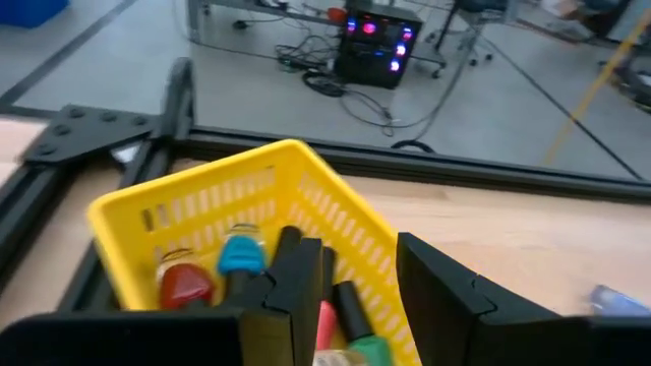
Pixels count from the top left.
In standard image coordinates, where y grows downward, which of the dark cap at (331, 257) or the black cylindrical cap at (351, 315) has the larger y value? the black cylindrical cap
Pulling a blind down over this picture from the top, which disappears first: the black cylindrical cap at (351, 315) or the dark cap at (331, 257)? the dark cap
